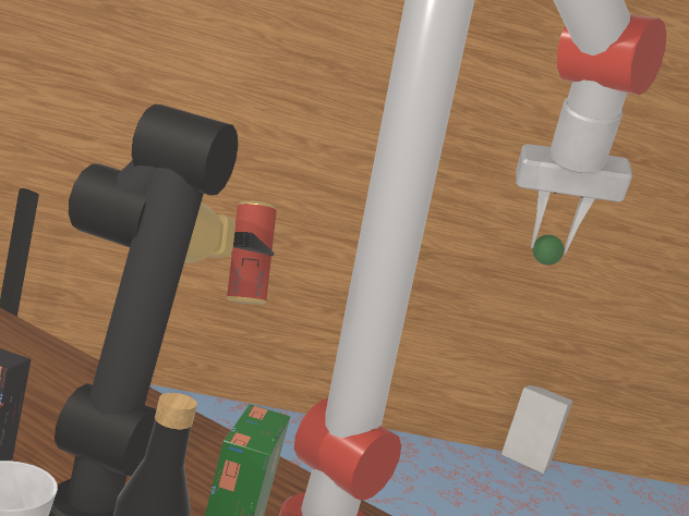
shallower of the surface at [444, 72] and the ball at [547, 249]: the surface at [444, 72]
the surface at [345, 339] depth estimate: 31.7 inches
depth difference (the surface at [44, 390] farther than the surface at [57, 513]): 12.8 inches
